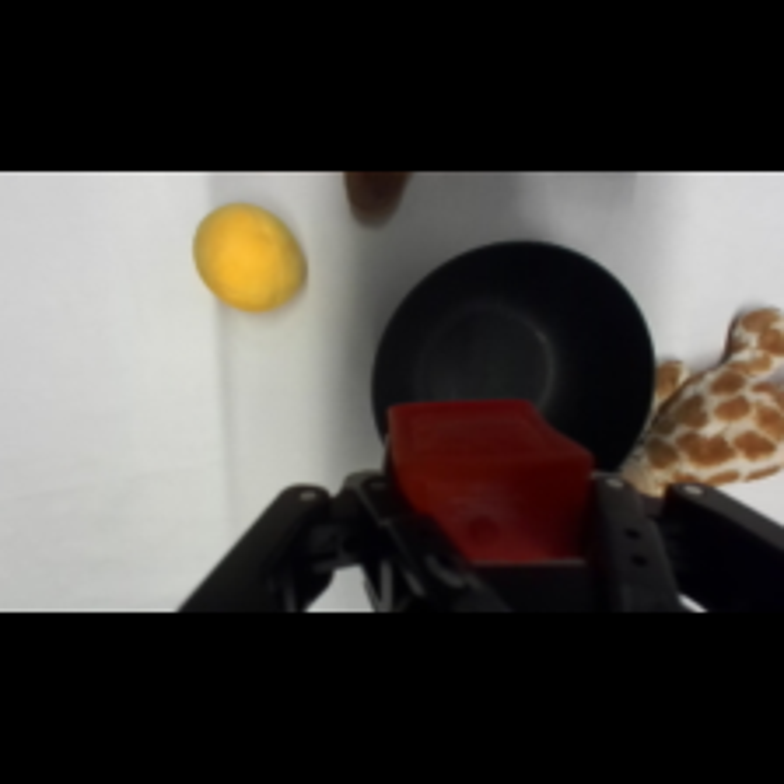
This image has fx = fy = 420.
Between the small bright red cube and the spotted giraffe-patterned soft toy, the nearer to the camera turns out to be the small bright red cube.
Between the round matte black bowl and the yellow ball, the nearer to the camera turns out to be the yellow ball.
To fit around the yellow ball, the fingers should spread 60 millimeters.
